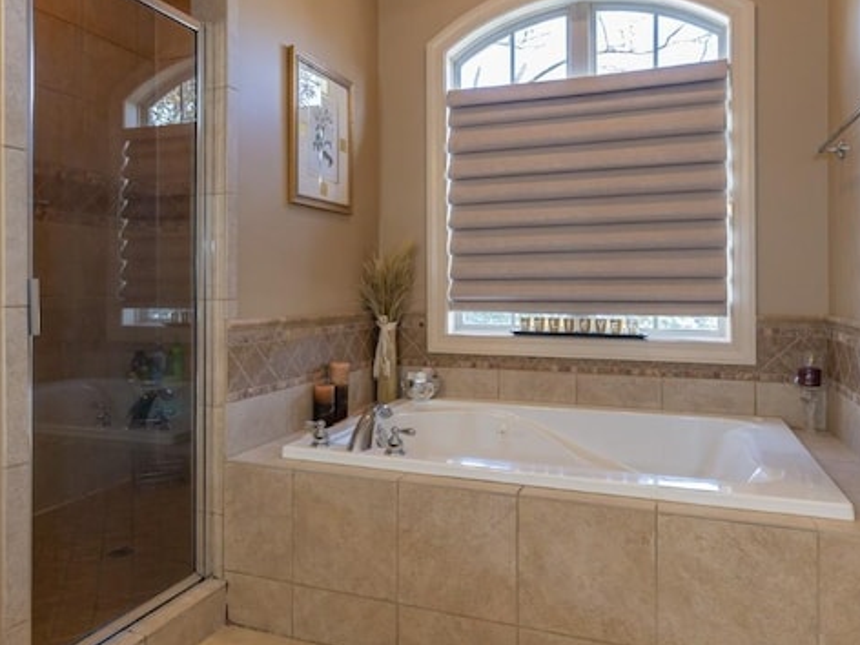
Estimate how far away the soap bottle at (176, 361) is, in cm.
208.1
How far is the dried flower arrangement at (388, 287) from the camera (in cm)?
302.0
